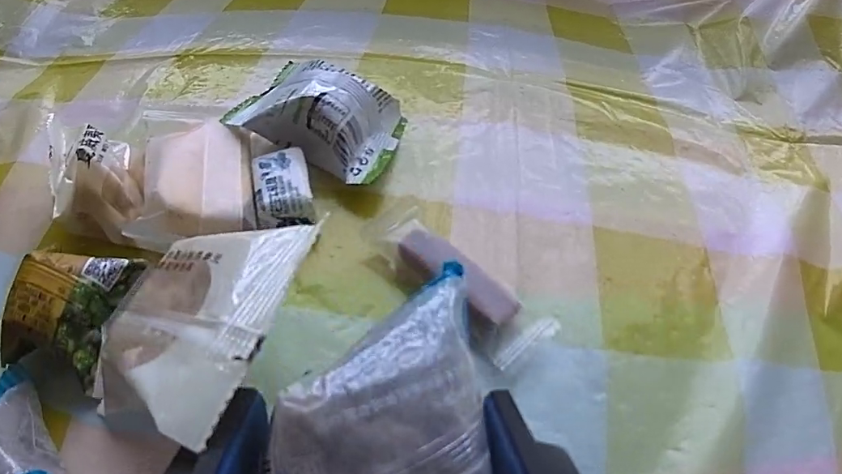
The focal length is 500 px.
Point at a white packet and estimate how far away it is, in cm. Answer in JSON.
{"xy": [319, 107], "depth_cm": 18.4}
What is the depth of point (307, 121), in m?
0.188
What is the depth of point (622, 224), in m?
0.184
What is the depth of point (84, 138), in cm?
15.7
